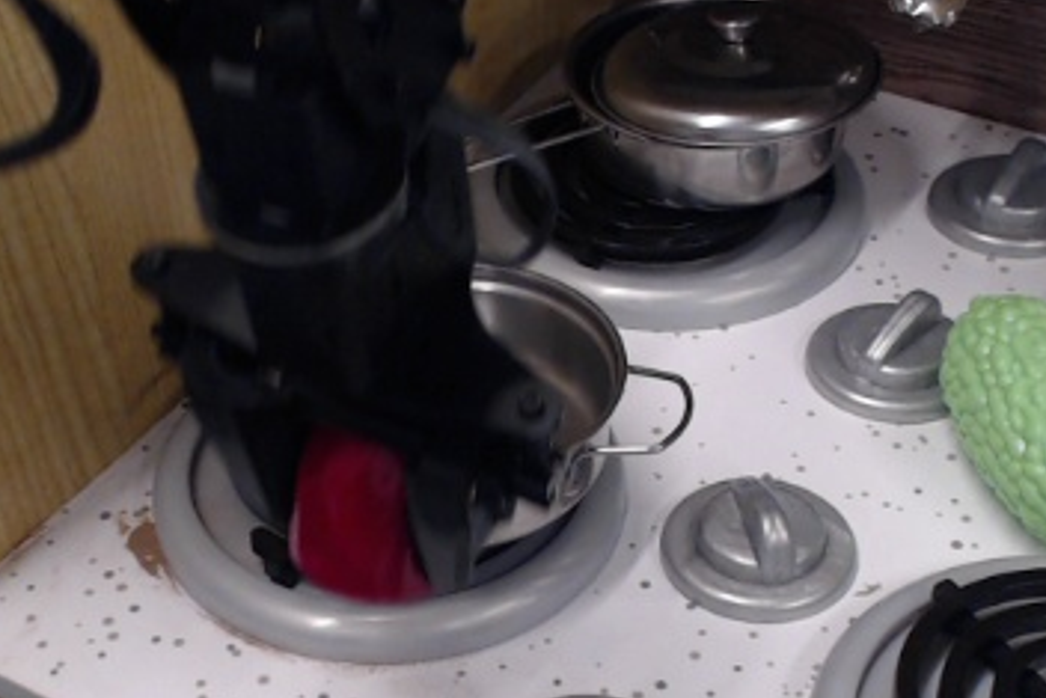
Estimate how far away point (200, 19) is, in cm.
31.0
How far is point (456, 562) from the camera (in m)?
0.398
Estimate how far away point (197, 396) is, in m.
0.396
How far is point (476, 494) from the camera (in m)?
0.377
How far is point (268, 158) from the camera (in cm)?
31.8
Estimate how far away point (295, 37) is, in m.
0.306
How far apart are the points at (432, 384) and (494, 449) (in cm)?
2.1
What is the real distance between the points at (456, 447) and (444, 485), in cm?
0.9
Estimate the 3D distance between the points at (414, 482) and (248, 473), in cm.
5.6
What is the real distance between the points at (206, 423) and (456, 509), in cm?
6.6
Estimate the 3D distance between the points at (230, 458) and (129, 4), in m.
0.131
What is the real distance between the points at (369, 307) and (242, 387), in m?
0.055
